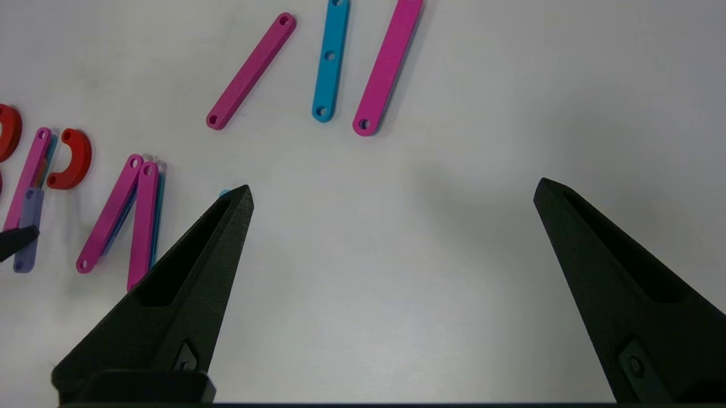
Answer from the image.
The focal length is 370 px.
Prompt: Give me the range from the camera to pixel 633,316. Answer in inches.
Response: about 3.1 in

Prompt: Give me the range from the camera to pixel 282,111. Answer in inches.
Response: about 13.1 in

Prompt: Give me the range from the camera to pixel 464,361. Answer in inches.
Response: about 10.2 in

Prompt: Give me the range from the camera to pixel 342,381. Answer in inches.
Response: about 11.1 in

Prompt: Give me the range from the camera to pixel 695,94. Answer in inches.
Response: about 9.6 in

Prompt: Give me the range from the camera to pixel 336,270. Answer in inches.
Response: about 11.7 in

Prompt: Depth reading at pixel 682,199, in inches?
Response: about 9.4 in

